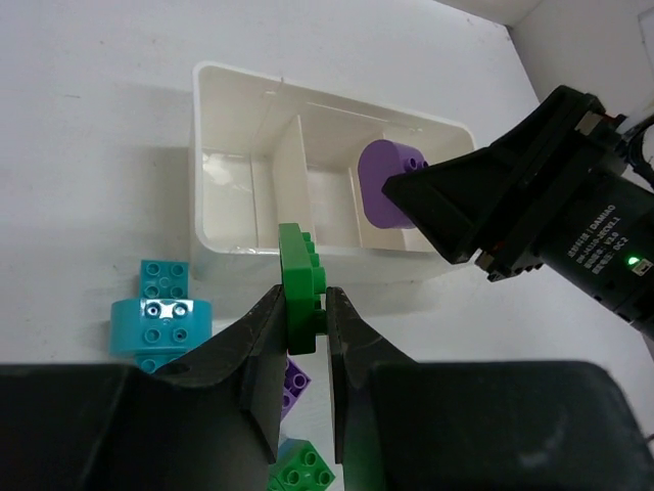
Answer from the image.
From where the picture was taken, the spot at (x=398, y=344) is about 0.377 m away.
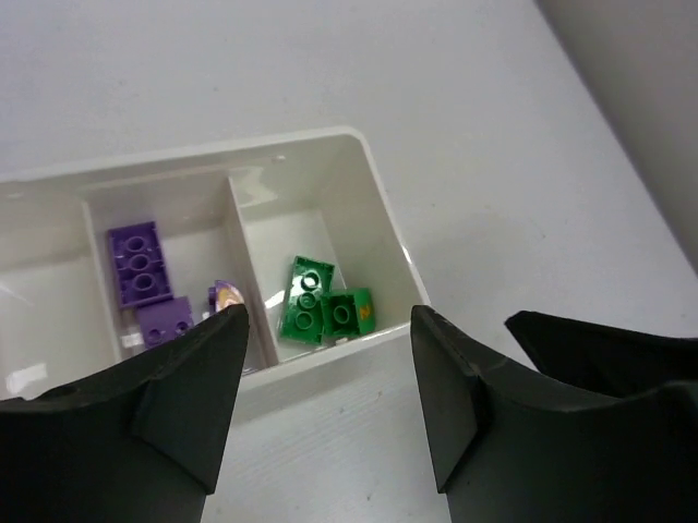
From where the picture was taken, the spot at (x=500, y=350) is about 0.372 m away.
